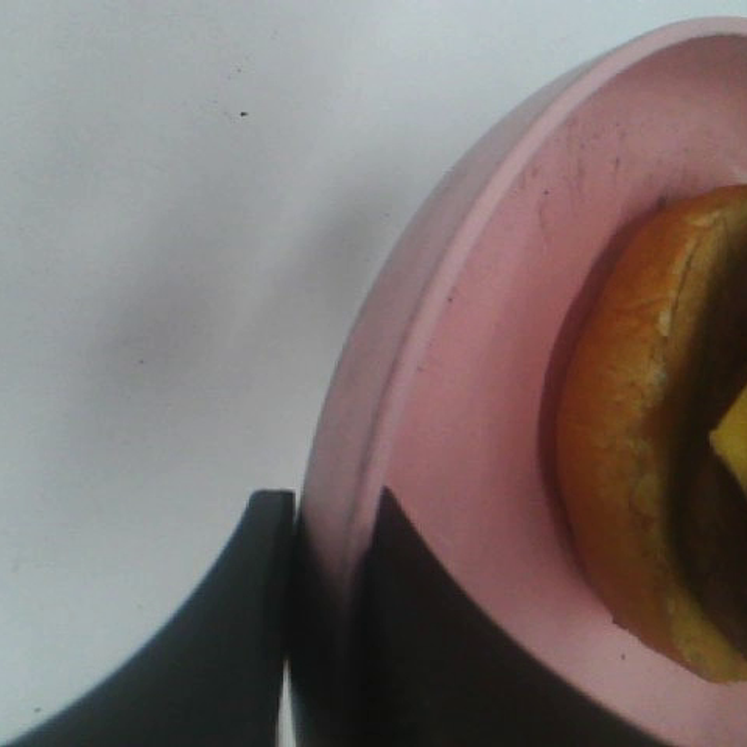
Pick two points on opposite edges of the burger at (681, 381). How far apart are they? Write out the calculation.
Actual size ≈ 8.3 cm
Edges: (661, 653), (696, 197)
Apparent size = √((696 - 661)² + (653 - 197)²) = 457 px
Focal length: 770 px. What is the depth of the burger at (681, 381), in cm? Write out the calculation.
Distance from the camera = focal length · actual size / apparent size = 770 · 8.3 / 457 = 14.0 cm
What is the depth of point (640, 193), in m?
0.16
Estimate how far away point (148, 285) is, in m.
0.24
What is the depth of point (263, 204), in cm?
26.2
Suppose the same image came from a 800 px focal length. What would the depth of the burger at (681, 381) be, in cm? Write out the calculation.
Distance from the camera = focal length · actual size / apparent size = 800 · 8.3 / 457 = 14.5 cm
